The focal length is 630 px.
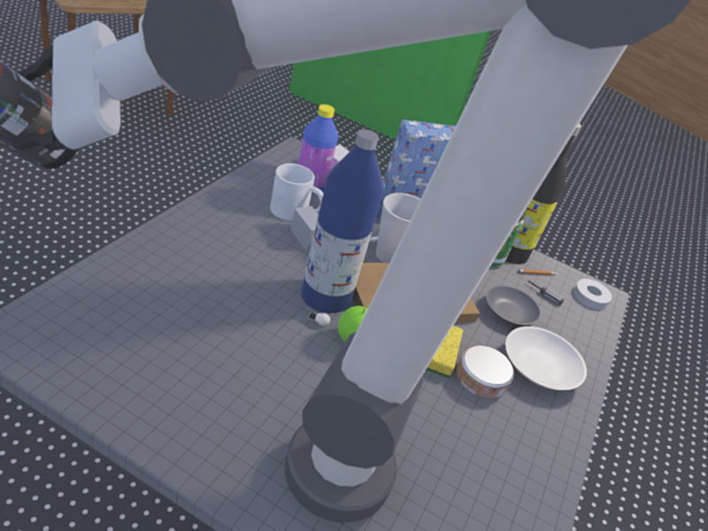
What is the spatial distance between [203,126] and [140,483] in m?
1.687

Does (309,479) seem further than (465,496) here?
No

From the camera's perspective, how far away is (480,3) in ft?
1.440

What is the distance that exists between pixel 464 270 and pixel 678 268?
2.450 meters

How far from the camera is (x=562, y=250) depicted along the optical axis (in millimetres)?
2541

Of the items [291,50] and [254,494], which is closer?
[291,50]

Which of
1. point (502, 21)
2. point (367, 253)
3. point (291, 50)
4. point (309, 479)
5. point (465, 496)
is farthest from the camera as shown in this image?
point (367, 253)

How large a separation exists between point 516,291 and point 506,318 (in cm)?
7.0

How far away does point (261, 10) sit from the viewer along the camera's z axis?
0.541 metres

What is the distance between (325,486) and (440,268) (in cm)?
35.6

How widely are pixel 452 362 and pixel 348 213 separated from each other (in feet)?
0.943

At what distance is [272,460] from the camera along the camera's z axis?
31.80 inches

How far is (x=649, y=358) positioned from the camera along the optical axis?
2123 millimetres

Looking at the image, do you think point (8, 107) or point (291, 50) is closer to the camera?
point (291, 50)

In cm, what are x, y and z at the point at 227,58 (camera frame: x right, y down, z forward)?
(-11.6, -18.9, 57.4)

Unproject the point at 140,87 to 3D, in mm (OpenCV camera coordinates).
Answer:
(-219, -183, 643)

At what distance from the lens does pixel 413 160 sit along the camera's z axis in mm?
1203

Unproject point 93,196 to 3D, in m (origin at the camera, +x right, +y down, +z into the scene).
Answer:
(-0.887, -0.233, 2.133)

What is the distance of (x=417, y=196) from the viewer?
126.0 cm

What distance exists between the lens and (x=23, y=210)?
6.563 feet

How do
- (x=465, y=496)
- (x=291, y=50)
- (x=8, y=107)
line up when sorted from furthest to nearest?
(x=465, y=496), (x=8, y=107), (x=291, y=50)

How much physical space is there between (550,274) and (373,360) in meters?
0.755

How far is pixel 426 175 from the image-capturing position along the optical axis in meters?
1.231
